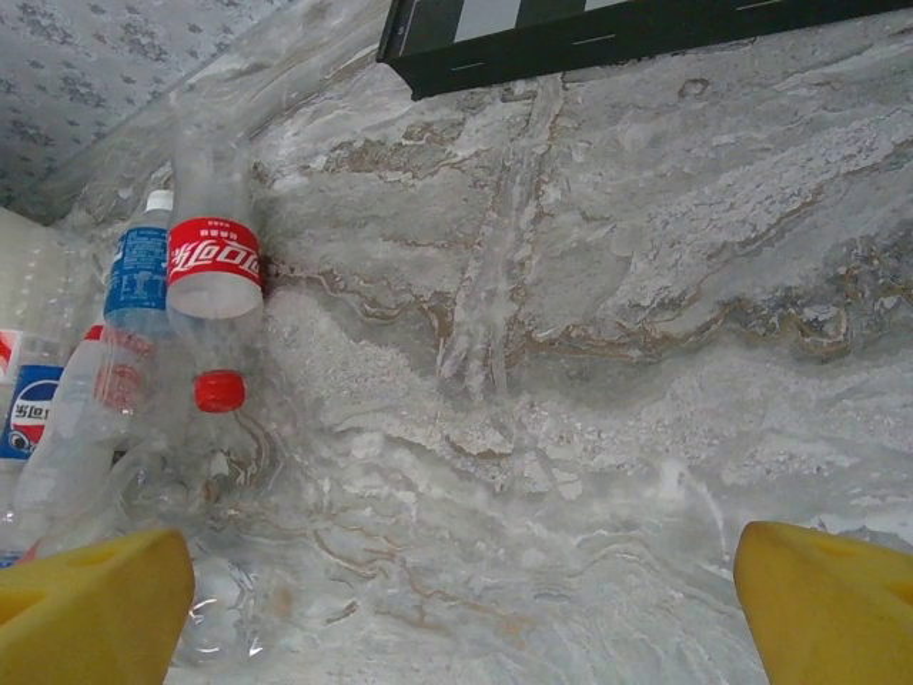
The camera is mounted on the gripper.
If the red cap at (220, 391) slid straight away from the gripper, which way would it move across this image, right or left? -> left
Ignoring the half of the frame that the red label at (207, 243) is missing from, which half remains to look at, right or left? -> left
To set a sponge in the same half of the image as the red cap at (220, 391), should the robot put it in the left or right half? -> left
